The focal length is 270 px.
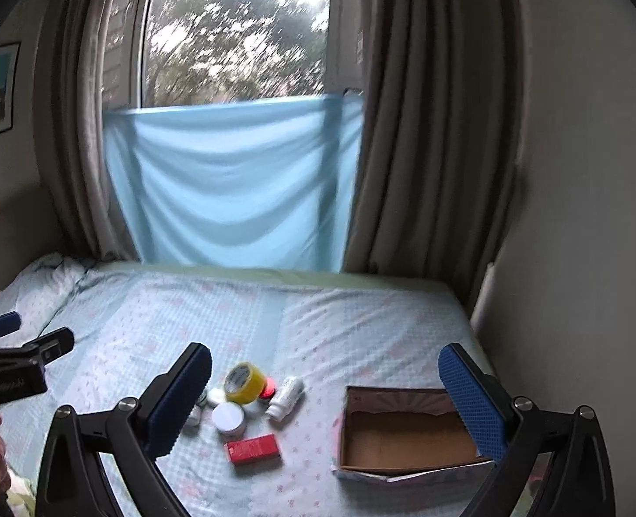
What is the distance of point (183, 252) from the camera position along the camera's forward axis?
122.0 cm

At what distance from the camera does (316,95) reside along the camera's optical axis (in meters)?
0.90

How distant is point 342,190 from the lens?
41.64 inches

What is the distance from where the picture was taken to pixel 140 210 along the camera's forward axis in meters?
1.12

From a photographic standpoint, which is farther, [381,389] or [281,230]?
[281,230]

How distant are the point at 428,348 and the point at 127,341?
2.908 ft

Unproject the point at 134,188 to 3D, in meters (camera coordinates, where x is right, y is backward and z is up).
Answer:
(-0.900, -1.055, 0.355)

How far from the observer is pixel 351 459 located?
41.3cm

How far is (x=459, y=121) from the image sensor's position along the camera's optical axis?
69.5 centimetres

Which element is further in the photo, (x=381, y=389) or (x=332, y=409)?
(x=332, y=409)

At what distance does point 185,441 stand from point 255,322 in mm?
400

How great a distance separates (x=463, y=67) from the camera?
1.958 ft

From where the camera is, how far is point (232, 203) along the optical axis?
109.4 centimetres

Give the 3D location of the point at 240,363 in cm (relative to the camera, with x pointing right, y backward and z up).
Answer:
(-18.0, -56.6, -24.1)

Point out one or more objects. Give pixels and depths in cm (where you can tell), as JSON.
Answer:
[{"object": "yellow tape roll", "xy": [245, 382], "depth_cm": 52.1}, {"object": "round white lid jar", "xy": [228, 416], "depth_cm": 46.2}, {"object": "wall", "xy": [586, 232]}, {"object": "open cardboard box", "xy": [406, 441], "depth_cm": 44.1}, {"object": "red box", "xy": [253, 448], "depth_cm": 40.7}]

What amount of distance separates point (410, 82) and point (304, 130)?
0.45 meters

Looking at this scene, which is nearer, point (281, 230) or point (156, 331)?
point (156, 331)

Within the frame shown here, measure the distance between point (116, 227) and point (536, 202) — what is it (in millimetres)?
1695
